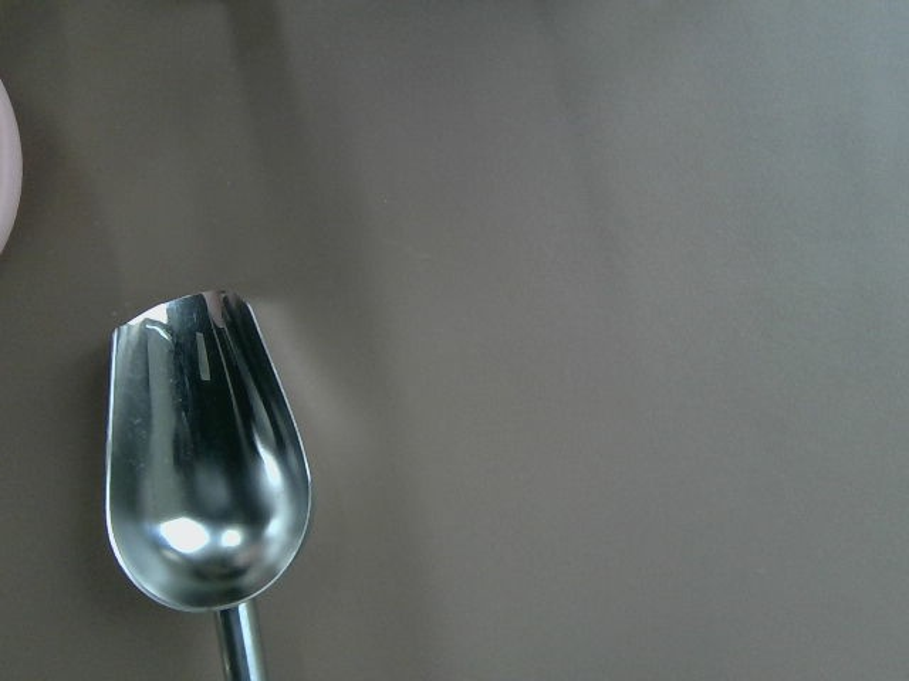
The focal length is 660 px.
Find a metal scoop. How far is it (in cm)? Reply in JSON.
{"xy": [206, 460], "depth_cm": 31.3}
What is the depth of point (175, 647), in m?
0.34
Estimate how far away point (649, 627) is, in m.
0.33
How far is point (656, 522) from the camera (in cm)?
32.9
